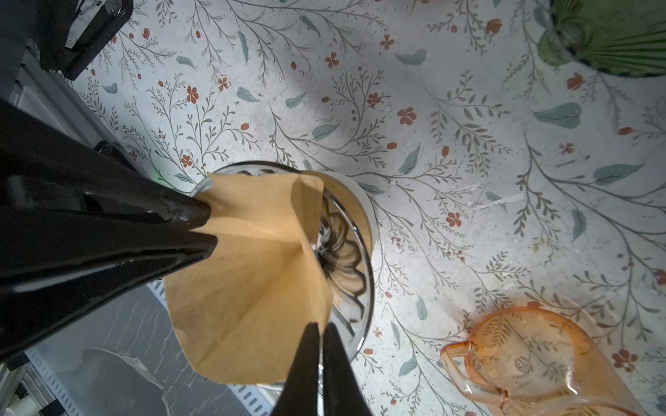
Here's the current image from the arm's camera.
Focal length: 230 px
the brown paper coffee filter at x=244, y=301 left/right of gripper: left
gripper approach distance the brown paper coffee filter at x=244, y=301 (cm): 4
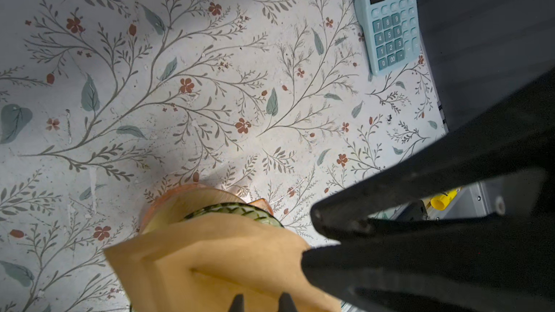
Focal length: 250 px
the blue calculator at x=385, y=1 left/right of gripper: right
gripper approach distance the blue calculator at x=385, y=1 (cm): 36
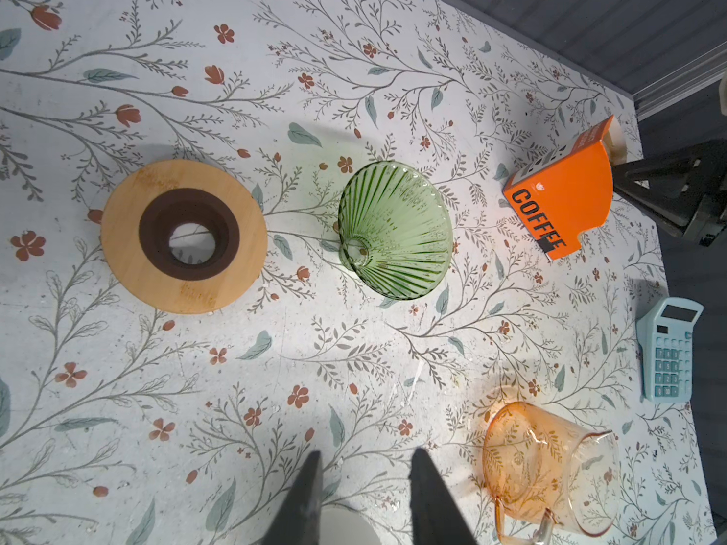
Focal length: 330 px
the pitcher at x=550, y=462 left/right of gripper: right
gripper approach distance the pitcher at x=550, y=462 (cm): 14
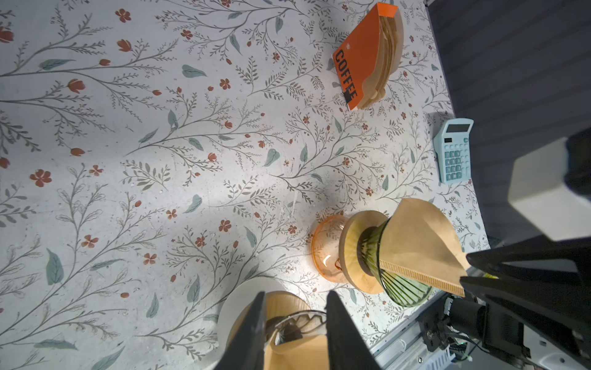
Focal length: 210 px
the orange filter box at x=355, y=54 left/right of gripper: right
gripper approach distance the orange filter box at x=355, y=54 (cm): 36
